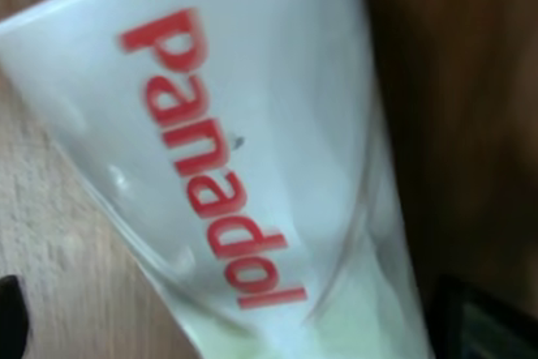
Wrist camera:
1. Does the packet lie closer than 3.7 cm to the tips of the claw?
No
